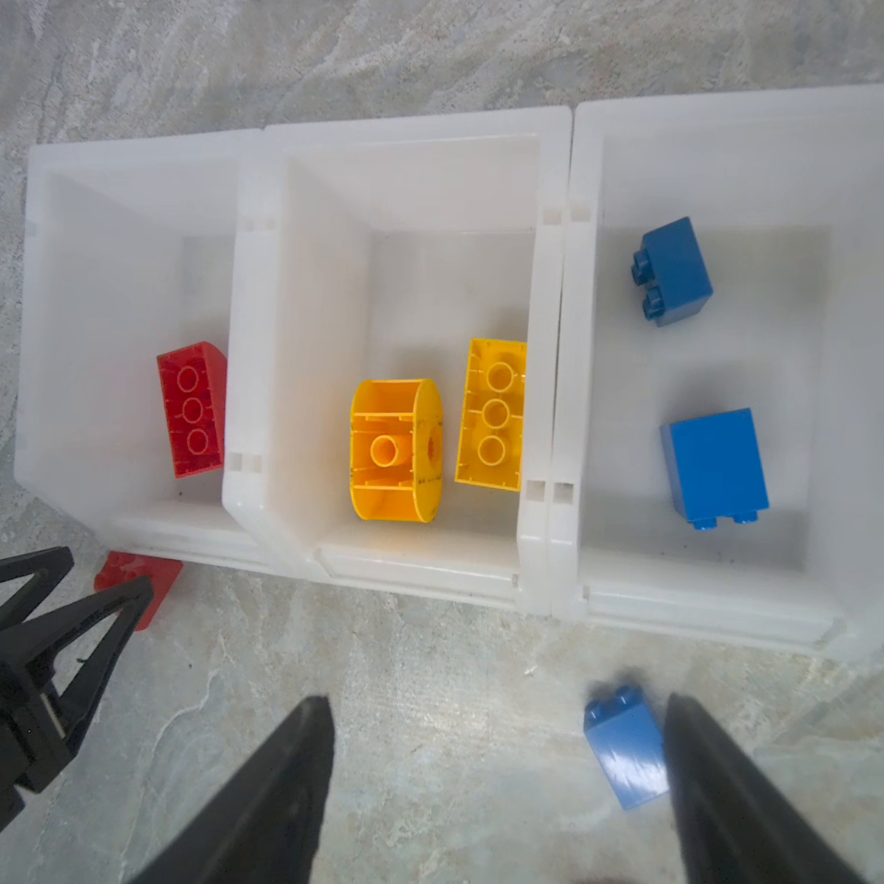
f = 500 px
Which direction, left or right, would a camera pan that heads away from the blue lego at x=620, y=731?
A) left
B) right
A
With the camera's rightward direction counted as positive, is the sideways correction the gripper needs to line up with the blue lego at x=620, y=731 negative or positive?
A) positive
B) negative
A
